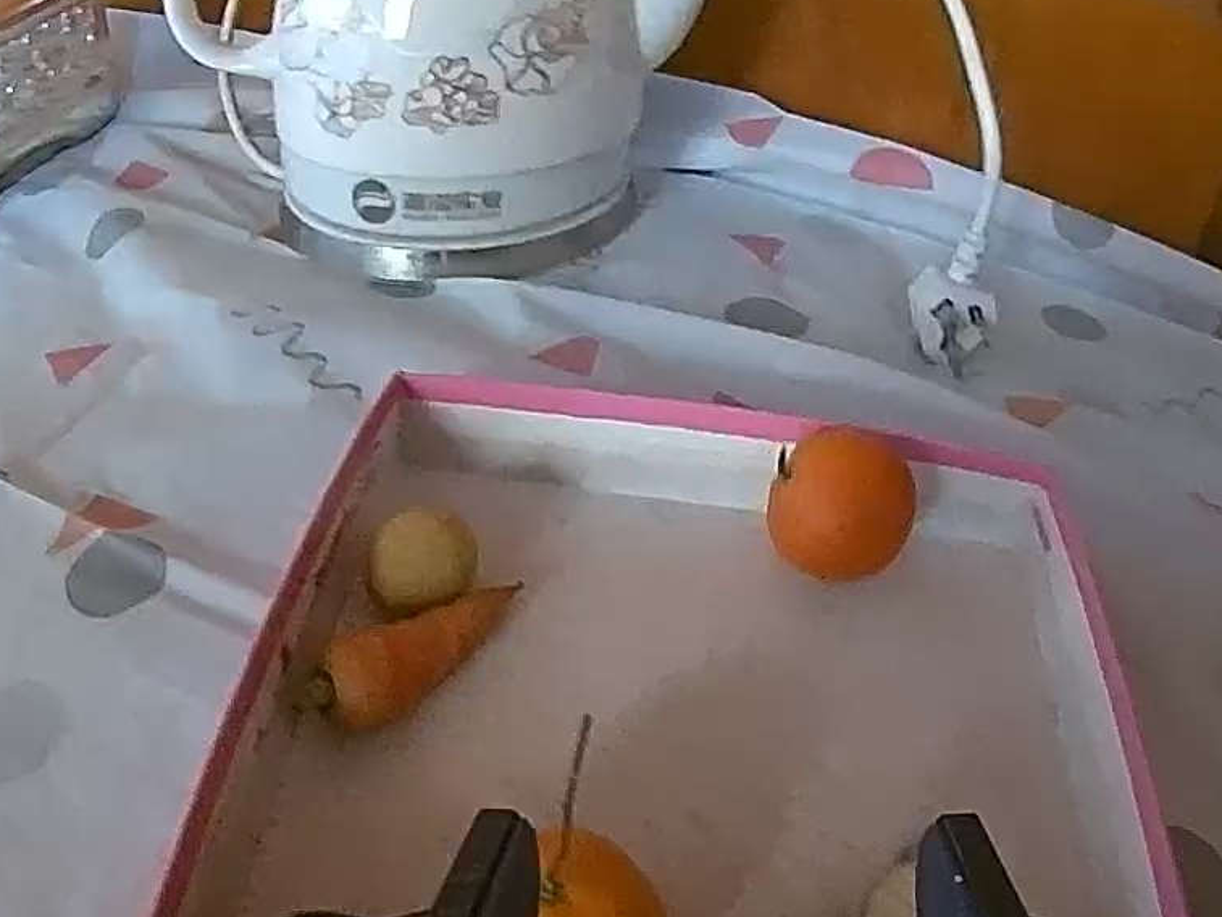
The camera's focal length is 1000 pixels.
<question>From the camera's view, to reach the pink-rimmed white tray seen at x=867, y=712, which way must the carrot travel horizontally?</question>
<answer>right</answer>
<question>As the frame is displayed, does the carrot sit down or up from the white floral electric kettle?</question>
<answer>down</answer>
<question>Against the small pale round fruit seen at x=420, y=559, is the pink-rimmed white tray seen at x=867, y=712 down or up in the picture?</question>
<answer>down</answer>
<question>Is the small pale round fruit seen at x=420, y=559 narrow enough to go between the gripper's fingers at their full opening of 4.7 cm?</question>
<answer>yes</answer>
